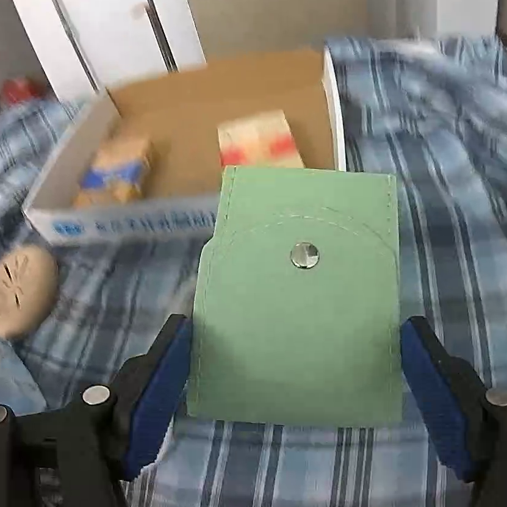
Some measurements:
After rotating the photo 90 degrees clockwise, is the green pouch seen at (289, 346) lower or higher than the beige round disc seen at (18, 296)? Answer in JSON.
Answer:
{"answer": "lower"}
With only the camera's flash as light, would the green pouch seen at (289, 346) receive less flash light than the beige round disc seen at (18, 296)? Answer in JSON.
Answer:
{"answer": "no"}
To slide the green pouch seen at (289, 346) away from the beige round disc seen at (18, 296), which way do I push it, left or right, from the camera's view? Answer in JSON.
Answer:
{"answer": "right"}
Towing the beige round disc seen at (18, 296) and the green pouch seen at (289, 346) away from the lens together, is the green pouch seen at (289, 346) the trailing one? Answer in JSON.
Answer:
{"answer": "yes"}
